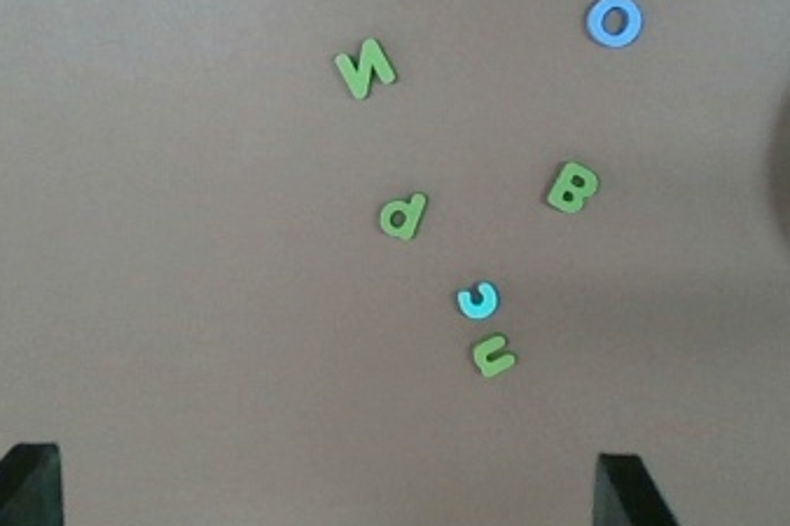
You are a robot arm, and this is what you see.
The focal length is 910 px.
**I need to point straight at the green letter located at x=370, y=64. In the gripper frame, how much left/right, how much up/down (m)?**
left by 0.001 meters; up by 0.083 meters

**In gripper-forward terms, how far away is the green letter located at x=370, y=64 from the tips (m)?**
0.435 meters

